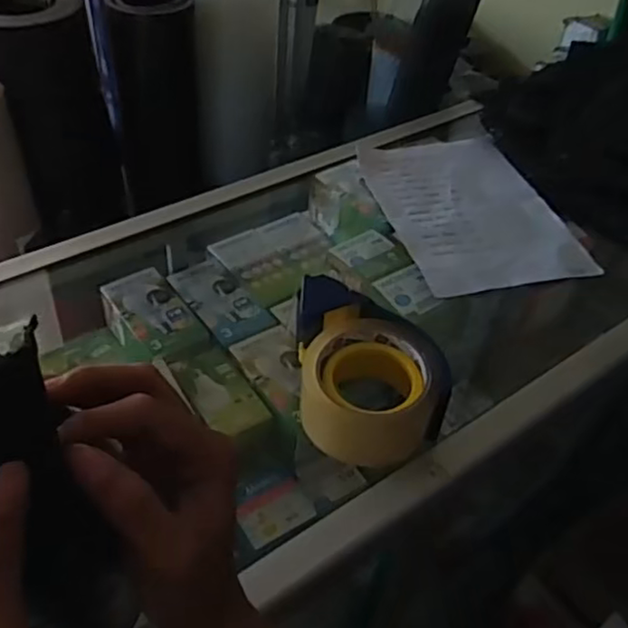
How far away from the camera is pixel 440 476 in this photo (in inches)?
18.23

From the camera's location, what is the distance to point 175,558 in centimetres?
22.5

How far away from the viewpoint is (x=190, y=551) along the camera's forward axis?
23.0cm

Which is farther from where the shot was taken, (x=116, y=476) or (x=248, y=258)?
(x=248, y=258)

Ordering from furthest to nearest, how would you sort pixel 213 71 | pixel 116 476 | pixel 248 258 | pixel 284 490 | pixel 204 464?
pixel 213 71, pixel 248 258, pixel 284 490, pixel 204 464, pixel 116 476

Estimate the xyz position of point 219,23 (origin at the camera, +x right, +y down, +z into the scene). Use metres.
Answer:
(-0.215, -0.657, 1.496)

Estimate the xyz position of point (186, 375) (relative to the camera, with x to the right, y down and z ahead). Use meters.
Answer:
(-0.118, 0.058, 0.604)

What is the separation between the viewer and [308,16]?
1954mm

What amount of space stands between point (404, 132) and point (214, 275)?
1.131 feet

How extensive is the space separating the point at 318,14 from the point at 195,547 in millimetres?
1955

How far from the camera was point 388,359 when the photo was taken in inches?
19.01

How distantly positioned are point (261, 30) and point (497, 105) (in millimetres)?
864

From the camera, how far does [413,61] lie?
3.255 feet

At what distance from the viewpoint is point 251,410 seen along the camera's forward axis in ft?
1.916

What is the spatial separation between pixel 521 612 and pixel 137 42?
123.7cm

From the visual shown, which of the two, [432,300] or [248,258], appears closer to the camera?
[432,300]

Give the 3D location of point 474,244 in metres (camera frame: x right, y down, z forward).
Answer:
(0.162, -0.070, 0.668)

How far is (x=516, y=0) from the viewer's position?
4.665 feet

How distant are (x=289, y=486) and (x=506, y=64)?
4.103 ft

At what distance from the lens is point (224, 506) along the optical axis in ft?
0.839

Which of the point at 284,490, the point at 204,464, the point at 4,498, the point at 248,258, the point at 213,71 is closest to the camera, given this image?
the point at 4,498

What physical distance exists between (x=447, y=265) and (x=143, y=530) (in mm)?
474
